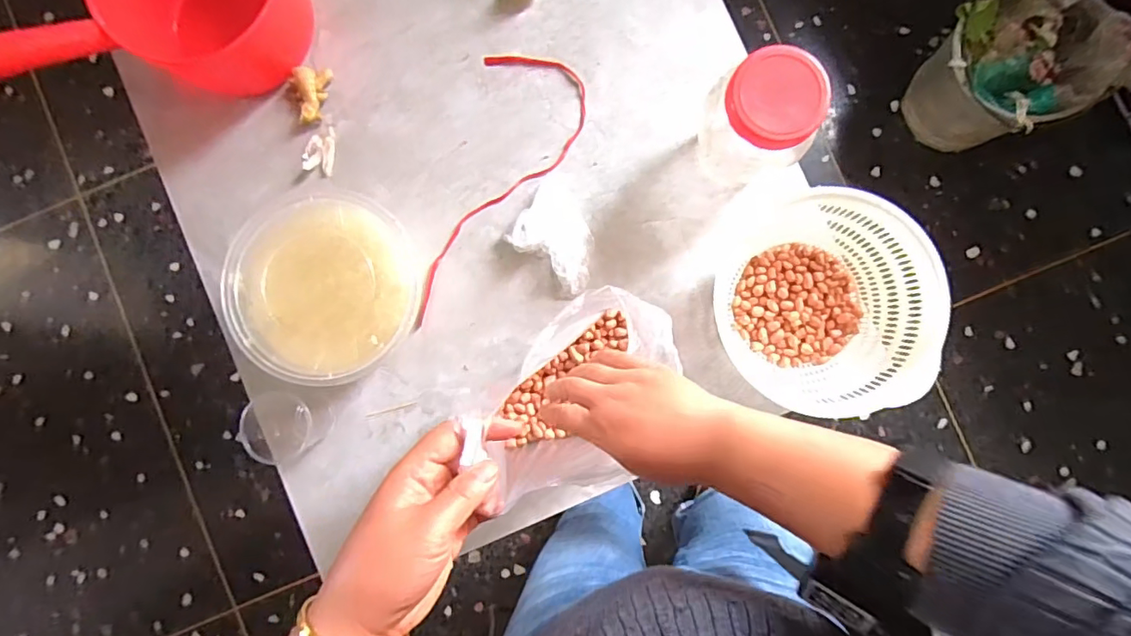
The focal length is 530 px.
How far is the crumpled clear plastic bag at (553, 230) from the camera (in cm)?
59.4
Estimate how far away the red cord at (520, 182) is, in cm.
60.5
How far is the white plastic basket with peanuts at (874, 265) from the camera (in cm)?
55.2
